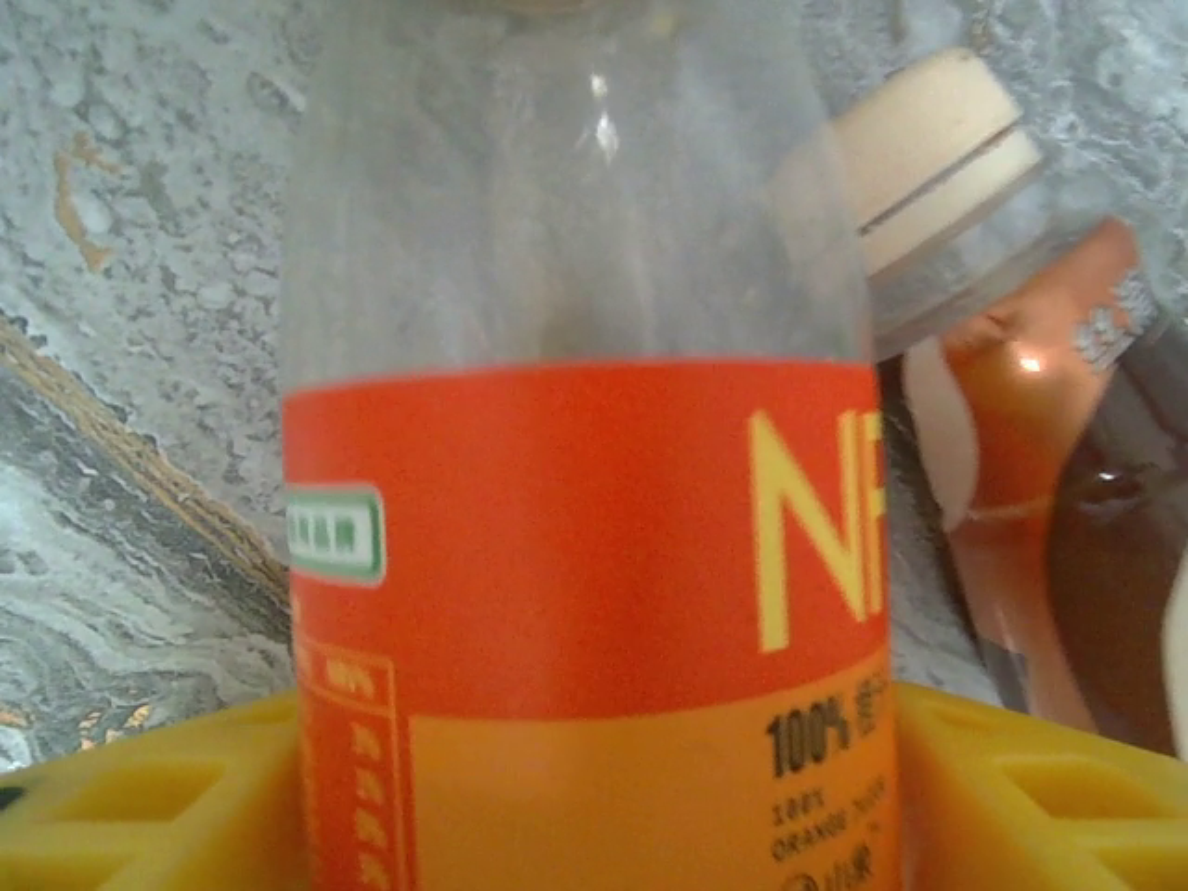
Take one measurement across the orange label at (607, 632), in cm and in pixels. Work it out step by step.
Actual size ≈ 5.2 cm
Edges: (298, 647), (885, 620)
Size in pixels = sqrt((885 - 298)^2 + (647 - 620)^2) = 588 px
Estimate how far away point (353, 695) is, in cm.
5.8
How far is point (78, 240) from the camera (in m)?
0.089
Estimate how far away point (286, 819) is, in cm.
6.7
